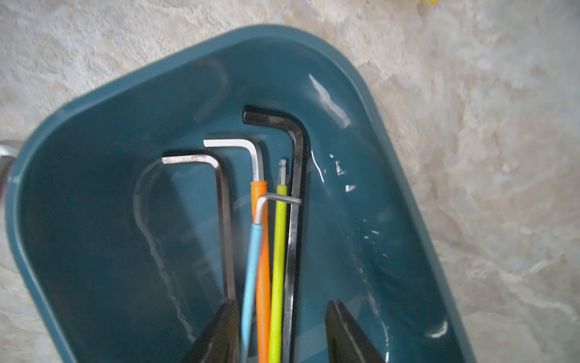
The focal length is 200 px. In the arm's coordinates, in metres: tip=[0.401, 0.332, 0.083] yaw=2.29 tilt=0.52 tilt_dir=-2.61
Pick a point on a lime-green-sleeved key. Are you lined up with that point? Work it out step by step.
Lime-green-sleeved key: pixel (278, 251)
Where the gripper would land: (275, 269)
Offset right in the image ≈ 0.003 m
Offset up in the image ≈ 0.012 m
Image right, in the arm's axes = (cos(yaw), sin(yaw)) = (cos(2.29), sin(2.29)) = (-0.659, 0.752)
Image up, in the arm's axes = (-sin(yaw), cos(yaw)) = (-0.752, -0.659)
Move = offset right · image right + offset up · image up = 0.003 · (-0.659, 0.752) + 0.012 · (-0.752, -0.659) = (-0.011, -0.006) m
New position = tip + move = (0.401, 0.332) + (-0.011, -0.006) = (0.390, 0.326) m
Distance to move = √((-0.011)² + (-0.006)²) = 0.013 m
Lined up (within 0.02 m)? 0.013 < 0.02, so yes
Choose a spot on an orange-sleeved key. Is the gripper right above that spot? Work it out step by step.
Orange-sleeved key: pixel (263, 283)
Where the gripper would land: (275, 269)
Offset right in the image ≈ -0.008 m
Offset up in the image ≈ -0.009 m
Image right, in the arm's axes = (cos(yaw), sin(yaw)) = (cos(2.29), sin(2.29)) = (-0.659, 0.752)
Image up, in the arm's axes = (-sin(yaw), cos(yaw)) = (-0.752, -0.659)
Move = offset right · image right + offset up · image up = -0.008 · (-0.659, 0.752) + (-0.009) · (-0.752, -0.659) = (0.012, 0.000) m
New position = tip + move = (0.401, 0.332) + (0.012, 0.000) = (0.413, 0.332) m
Distance to move = √(0.012² + 0.000²) = 0.012 m
Lined up (within 0.02 m)? 0.012 < 0.02, so yes
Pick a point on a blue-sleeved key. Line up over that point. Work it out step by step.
Blue-sleeved key: pixel (250, 266)
Where the gripper would land: (275, 269)
Offset right in the image ≈ -0.017 m
Offset up in the image ≈ 0.003 m
Image right, in the arm's axes = (cos(yaw), sin(yaw)) = (cos(2.29), sin(2.29)) = (-0.659, 0.752)
Image up, in the arm's axes = (-sin(yaw), cos(yaw)) = (-0.752, -0.659)
Move = offset right · image right + offset up · image up = -0.017 · (-0.659, 0.752) + 0.003 · (-0.752, -0.659) = (0.009, -0.015) m
New position = tip + move = (0.401, 0.332) + (0.009, -0.015) = (0.410, 0.317) m
Distance to move = √(0.009² + (-0.015)²) = 0.017 m
Already lined up (within 0.02 m)? 0.017 < 0.02, so yes
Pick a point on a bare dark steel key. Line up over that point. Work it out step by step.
Bare dark steel key: pixel (226, 235)
Where the gripper would land: (275, 269)
Offset right in the image ≈ -0.037 m
Offset up in the image ≈ 0.022 m
Image right, in the arm's axes = (cos(yaw), sin(yaw)) = (cos(2.29), sin(2.29)) = (-0.659, 0.752)
Image up, in the arm's axes = (-sin(yaw), cos(yaw)) = (-0.752, -0.659)
Move = offset right · image right + offset up · image up = -0.037 · (-0.659, 0.752) + 0.022 · (-0.752, -0.659) = (0.008, -0.042) m
New position = tip + move = (0.401, 0.332) + (0.008, -0.042) = (0.409, 0.290) m
Distance to move = √(0.008² + (-0.042)²) = 0.043 m
Already lined up (within 0.02 m)? 0.043 ≥ 0.02, so no
